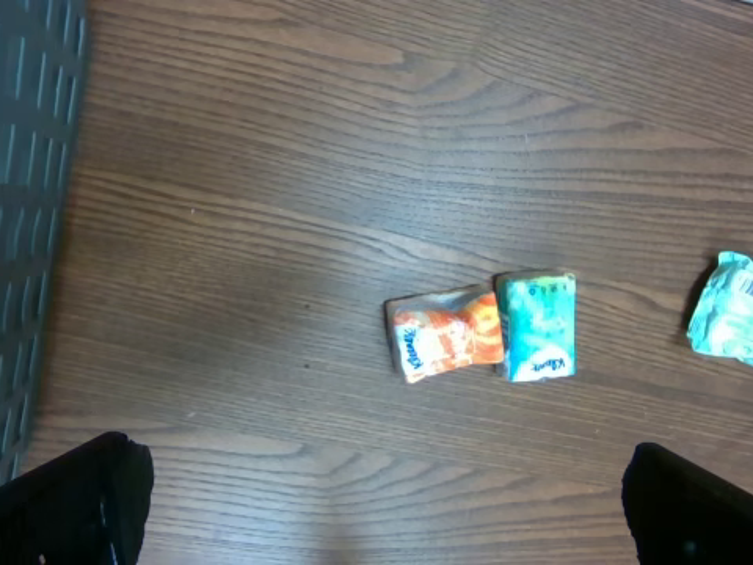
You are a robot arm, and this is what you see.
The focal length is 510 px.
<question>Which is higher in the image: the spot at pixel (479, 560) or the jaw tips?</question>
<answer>the jaw tips</answer>
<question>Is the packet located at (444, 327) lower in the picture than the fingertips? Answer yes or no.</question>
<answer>no</answer>
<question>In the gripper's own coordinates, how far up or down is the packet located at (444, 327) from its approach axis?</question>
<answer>down: 10.4 cm</answer>
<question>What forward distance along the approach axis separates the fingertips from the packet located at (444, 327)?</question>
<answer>22.2 cm</answer>
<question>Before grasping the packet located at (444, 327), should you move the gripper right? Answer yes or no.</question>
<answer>yes</answer>
